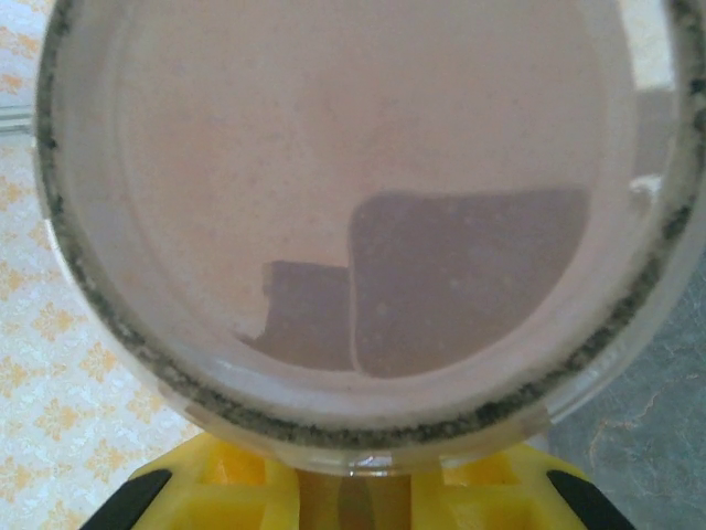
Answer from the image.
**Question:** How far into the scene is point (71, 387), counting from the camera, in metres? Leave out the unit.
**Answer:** 0.633

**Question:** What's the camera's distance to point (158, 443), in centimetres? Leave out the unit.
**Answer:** 63.2

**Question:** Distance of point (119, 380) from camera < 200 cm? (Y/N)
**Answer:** Y

